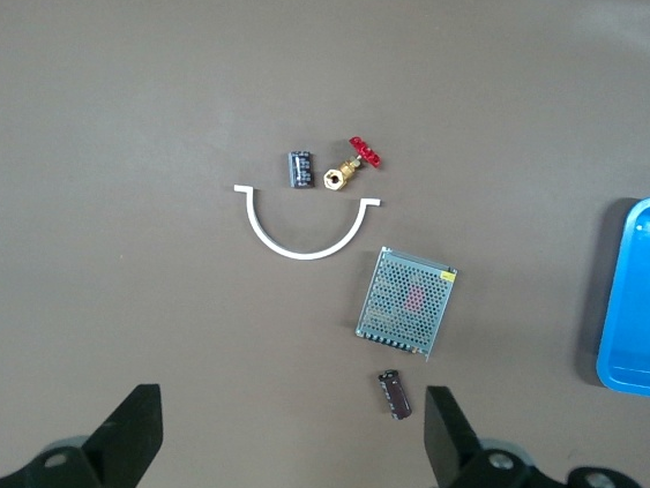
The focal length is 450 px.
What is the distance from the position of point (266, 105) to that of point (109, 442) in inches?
21.95

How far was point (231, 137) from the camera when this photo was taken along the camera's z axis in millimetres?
621

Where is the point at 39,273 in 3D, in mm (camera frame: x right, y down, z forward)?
(-417, 44, 646)

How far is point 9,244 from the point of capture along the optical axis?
64.4cm

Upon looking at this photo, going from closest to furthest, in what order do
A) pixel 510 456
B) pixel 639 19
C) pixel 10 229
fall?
pixel 510 456, pixel 639 19, pixel 10 229

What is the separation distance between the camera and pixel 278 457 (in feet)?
2.16

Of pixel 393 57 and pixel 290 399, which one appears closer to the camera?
pixel 393 57

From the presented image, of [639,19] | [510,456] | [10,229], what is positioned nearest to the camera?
[510,456]

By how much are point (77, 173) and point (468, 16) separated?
584 millimetres

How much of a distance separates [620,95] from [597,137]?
6.3 cm

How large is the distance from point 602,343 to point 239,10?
2.186 ft

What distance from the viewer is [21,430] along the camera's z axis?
2.187 ft

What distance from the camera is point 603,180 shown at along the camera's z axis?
1.999ft

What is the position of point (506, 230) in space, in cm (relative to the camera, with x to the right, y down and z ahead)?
(25.1, -1.9, 61.9)

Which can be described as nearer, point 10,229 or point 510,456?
point 510,456

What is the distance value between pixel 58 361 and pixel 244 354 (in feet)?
0.92

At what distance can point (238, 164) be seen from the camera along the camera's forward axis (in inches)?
24.58

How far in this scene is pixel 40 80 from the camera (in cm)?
62.2

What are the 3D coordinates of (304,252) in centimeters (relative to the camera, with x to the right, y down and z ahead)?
(-2.9, 1.1, 63.2)

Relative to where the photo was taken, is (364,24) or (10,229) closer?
(364,24)

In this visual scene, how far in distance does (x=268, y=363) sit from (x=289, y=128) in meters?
0.34

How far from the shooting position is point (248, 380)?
2.131 feet

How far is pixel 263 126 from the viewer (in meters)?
0.62
